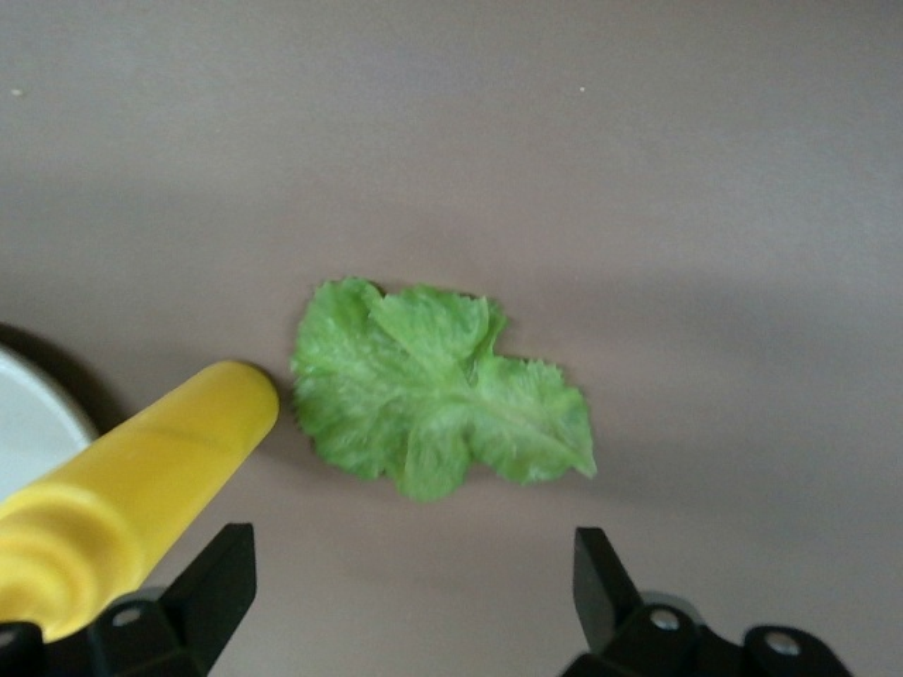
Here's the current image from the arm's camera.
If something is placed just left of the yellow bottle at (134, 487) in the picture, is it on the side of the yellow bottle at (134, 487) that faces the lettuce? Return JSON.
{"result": "no"}

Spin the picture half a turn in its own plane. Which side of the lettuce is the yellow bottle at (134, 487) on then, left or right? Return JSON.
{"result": "right"}

